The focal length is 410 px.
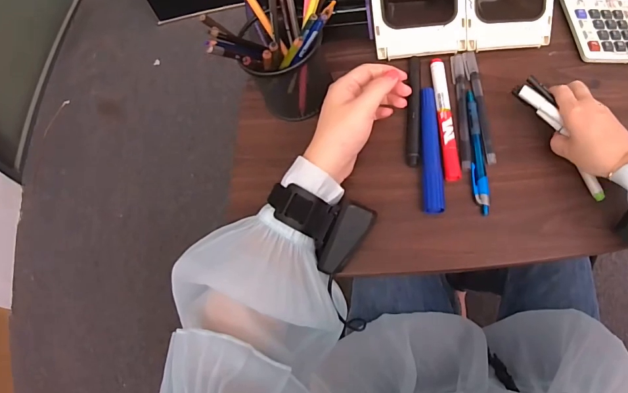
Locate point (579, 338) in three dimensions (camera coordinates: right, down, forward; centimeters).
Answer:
(34.4, 21.4, 44.5)

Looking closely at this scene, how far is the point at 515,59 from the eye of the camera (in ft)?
1.345

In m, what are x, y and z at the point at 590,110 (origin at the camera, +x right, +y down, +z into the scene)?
(0.254, -0.075, 0.303)

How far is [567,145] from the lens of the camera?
0.332 m

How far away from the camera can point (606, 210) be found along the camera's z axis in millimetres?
328

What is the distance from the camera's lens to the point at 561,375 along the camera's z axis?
42.1cm

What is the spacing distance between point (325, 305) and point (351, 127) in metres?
0.160

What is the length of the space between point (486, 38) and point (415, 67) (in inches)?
3.57

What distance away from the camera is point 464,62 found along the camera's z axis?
42.1 cm

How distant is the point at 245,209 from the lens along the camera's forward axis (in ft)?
1.401

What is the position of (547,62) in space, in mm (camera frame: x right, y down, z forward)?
(273, -157, 400)

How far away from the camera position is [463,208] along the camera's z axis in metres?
0.379

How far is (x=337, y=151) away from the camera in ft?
1.168

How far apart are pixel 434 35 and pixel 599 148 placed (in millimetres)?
223

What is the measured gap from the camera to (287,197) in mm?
355

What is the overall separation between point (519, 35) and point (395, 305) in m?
0.408

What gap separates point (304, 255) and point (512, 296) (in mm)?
416
